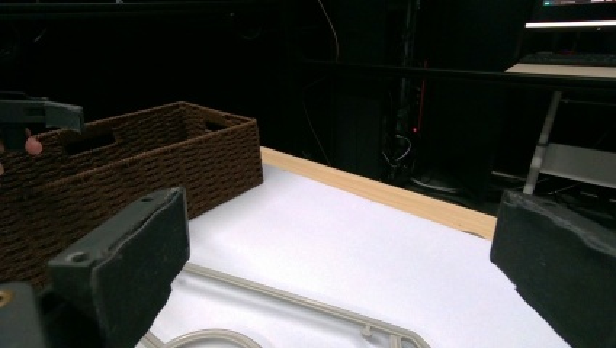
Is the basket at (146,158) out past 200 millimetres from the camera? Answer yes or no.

yes

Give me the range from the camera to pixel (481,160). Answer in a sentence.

It's roughly 1555 millimetres from the lens.

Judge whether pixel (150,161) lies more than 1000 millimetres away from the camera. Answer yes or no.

no

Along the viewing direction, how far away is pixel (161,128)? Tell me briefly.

669 millimetres.

